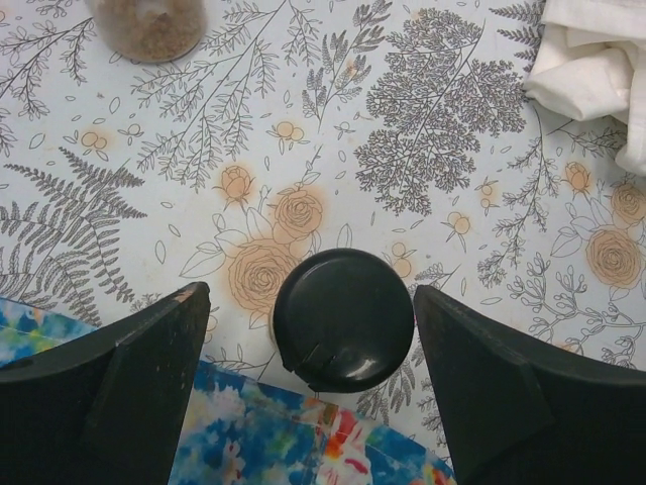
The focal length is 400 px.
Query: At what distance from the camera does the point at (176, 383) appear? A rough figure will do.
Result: 12 cm
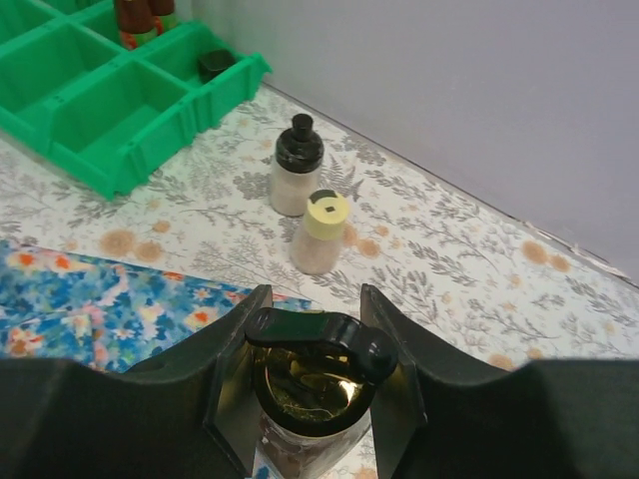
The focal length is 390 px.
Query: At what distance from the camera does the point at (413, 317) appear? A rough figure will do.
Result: 49 cm
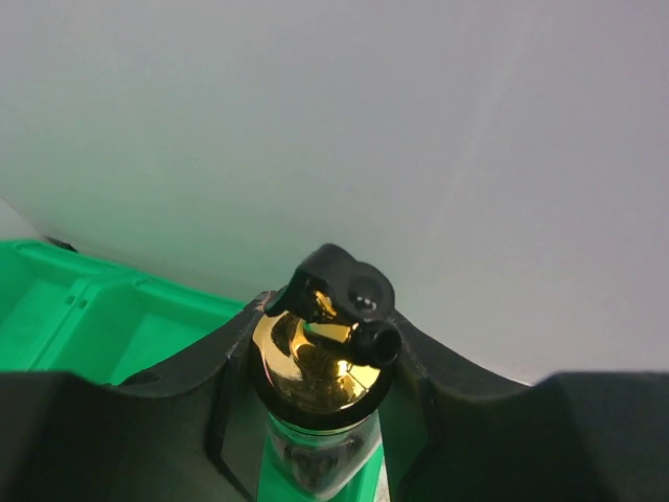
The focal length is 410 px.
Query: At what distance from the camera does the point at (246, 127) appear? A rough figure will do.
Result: 22 cm
